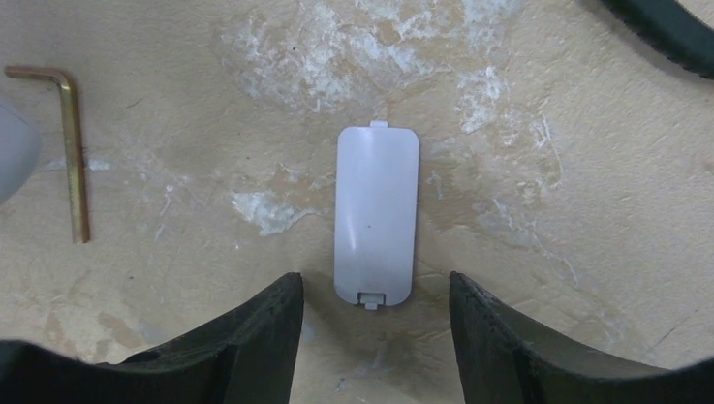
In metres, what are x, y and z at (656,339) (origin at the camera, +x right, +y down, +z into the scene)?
(0.111, 0.051, 0.147)

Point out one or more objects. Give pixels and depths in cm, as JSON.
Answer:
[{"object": "brass hex key", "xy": [73, 158], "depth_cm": 15.4}, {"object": "small plain white battery-cover strip", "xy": [376, 216], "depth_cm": 14.3}]

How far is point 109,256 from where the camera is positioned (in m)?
0.16

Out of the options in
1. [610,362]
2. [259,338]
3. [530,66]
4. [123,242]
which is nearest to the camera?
[610,362]

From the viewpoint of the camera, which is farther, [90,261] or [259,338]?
[90,261]

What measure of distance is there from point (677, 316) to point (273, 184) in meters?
0.15

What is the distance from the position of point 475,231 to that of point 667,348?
0.281 feet

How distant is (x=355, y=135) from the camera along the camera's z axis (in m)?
0.14

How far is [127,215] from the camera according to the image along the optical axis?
0.16 metres

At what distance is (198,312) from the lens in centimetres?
16.3

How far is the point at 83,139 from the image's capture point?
15.5cm

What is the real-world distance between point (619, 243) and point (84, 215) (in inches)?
7.61

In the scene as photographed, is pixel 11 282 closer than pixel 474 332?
No

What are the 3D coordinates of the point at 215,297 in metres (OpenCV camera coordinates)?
(-0.053, 0.036, 0.161)

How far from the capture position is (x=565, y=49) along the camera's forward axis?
0.434 ft

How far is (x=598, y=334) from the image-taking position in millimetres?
149

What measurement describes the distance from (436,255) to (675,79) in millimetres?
97

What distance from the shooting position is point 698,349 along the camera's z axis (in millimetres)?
146
